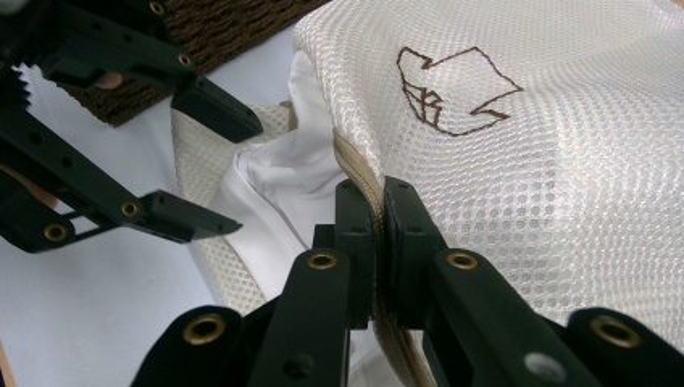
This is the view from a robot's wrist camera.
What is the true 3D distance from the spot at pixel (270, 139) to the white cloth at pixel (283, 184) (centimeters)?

About 2.6 centimeters.

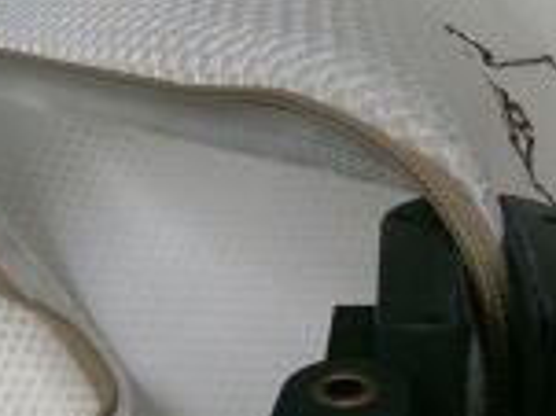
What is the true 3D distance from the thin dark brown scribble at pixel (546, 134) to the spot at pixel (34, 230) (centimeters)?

About 14.3 centimeters.

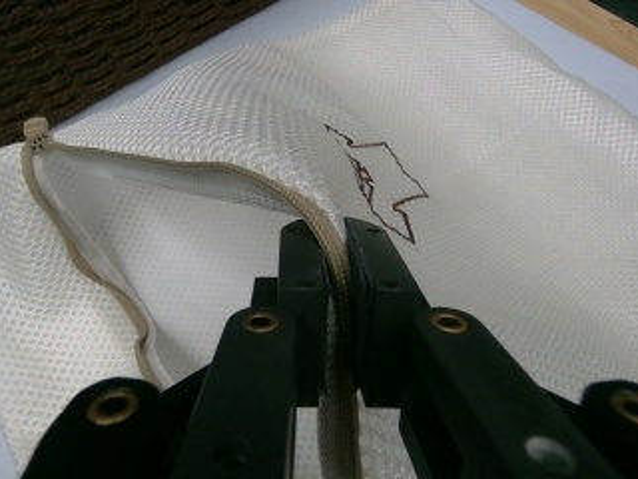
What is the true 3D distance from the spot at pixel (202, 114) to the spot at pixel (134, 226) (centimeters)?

About 9.4 centimeters.

